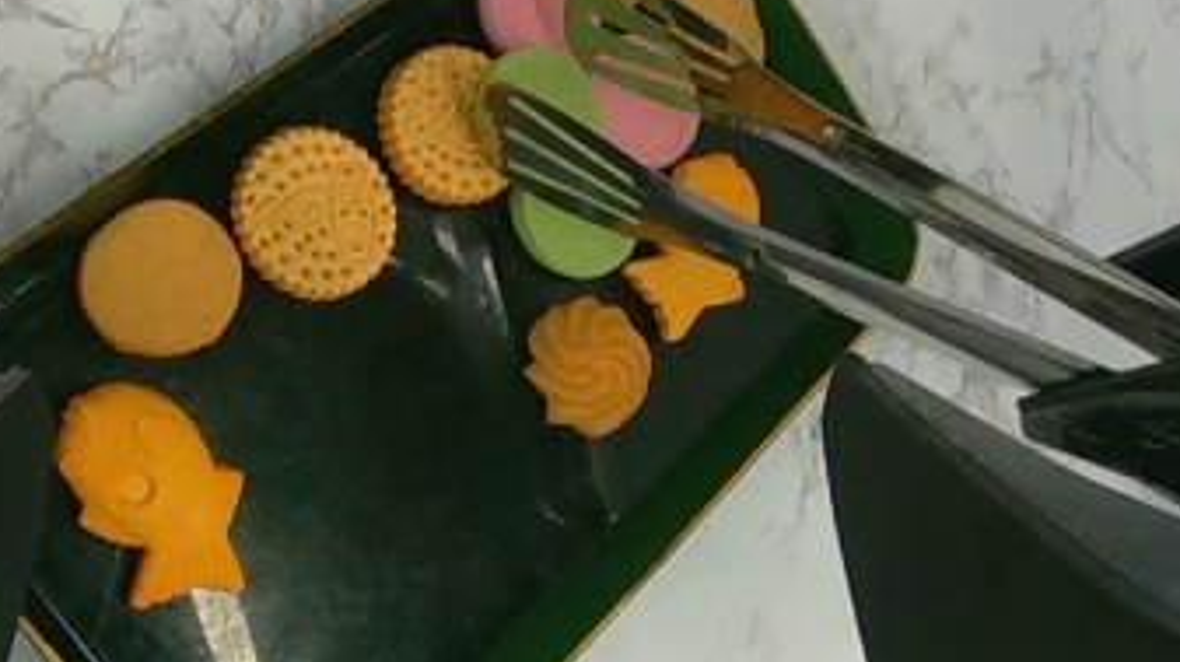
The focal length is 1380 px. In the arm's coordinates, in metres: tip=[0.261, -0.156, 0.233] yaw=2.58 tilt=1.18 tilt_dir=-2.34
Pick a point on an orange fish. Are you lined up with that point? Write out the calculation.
Orange fish: at (148, 481)
Going straight down, the gripper lands at: (33, 499)
Gap right in the picture ≈ 0.024 m
Gap up in the picture ≈ 0.003 m
Picture right, in the arm's axes = (cos(yaw), sin(yaw)) = (cos(2.58), sin(2.58)) = (-0.846, 0.533)
Picture up, in the arm's axes = (-sin(yaw), cos(yaw)) = (-0.533, -0.846)
Move = gap right * picture right + gap up * picture up = 0.024 * (-0.846, 0.533) + 0.003 * (-0.533, -0.846) = (-0.022, 0.010) m
New position = tip + move = (0.261, -0.156) + (-0.022, 0.010) = (0.239, -0.146) m
Length of the move = sqrt((-0.022)^2 + 0.010^2) = 0.024 m
Lined up (within 0.02 m)? 0.024 >= 0.02, so no
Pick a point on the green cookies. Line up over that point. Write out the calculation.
Green cookies: at (561, 229)
Going straight down, the gripper lands at: (33, 499)
Gap right in the picture ≈ 0.149 m
Gap up in the picture ≈ 0.083 m
Picture right, in the arm's axes = (cos(yaw), sin(yaw)) = (cos(2.58), sin(2.58)) = (-0.846, 0.533)
Picture up, in the arm's axes = (-sin(yaw), cos(yaw)) = (-0.533, -0.846)
Move = gap right * picture right + gap up * picture up = 0.149 * (-0.846, 0.533) + 0.083 * (-0.533, -0.846) = (-0.170, 0.009) m
New position = tip + move = (0.261, -0.156) + (-0.170, 0.009) = (0.091, -0.147) m
Length of the move = sqrt((-0.170)^2 + 0.009^2) = 0.170 m
Already lined up (within 0.02 m)? 0.170 >= 0.02, so no
